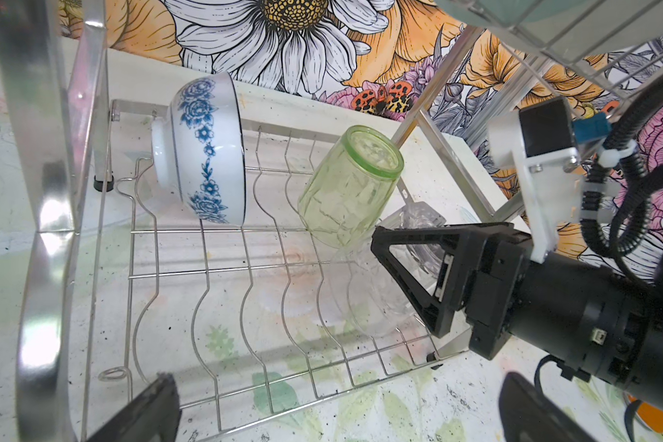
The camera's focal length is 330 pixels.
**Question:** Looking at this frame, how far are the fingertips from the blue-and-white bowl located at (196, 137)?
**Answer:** 18.2 centimetres

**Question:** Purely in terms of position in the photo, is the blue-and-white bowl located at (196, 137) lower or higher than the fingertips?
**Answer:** Higher

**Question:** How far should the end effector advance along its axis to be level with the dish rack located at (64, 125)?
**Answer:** 3.9 centimetres

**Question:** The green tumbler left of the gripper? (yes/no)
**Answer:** No

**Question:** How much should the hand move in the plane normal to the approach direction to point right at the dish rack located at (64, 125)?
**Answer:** Left 8.3 centimetres, then up 6.4 centimetres

